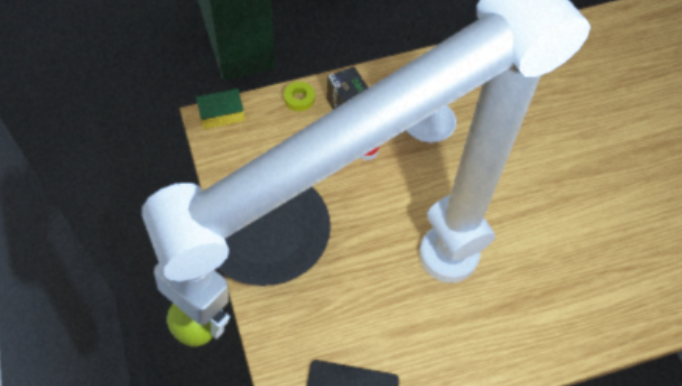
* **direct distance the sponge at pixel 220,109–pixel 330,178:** 0.27 meters
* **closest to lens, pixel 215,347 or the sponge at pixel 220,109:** the sponge at pixel 220,109
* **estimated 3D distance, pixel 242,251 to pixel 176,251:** 0.51 meters
